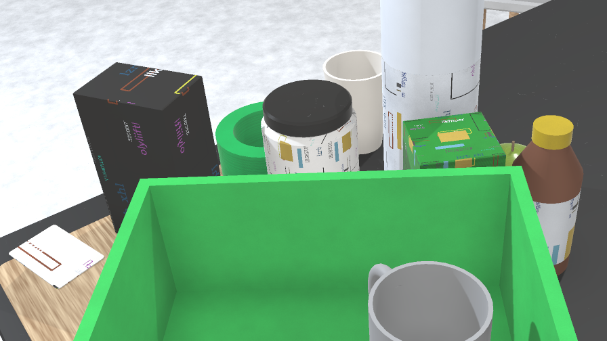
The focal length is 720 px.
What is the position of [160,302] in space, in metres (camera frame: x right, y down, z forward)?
(-0.117, 0.109, 0.592)

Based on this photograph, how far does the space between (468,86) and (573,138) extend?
0.224 metres

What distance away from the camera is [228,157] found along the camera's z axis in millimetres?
742

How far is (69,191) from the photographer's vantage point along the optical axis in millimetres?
2034

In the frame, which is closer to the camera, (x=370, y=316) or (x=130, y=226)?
(x=370, y=316)

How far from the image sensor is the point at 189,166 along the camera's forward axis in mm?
641

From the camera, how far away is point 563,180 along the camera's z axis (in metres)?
0.564

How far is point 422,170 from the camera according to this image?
55.8 cm

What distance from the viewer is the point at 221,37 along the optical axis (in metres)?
2.796

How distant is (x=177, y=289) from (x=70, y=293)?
101 millimetres

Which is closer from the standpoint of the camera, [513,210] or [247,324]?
[513,210]

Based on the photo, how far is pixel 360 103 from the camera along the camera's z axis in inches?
29.60

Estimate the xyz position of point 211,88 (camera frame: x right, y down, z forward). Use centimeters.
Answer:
(-31.6, -28.1, 246.5)

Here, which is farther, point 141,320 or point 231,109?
point 231,109

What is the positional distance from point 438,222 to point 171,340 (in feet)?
0.781

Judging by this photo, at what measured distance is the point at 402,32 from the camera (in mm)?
599

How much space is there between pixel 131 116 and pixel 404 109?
0.237m

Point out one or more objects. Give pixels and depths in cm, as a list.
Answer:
- cup [361,92]: 74.2 cm
- mug [427,304]: 52.0 cm
- box [145,129]: 61.1 cm
- card [56,256]: 69.6 cm
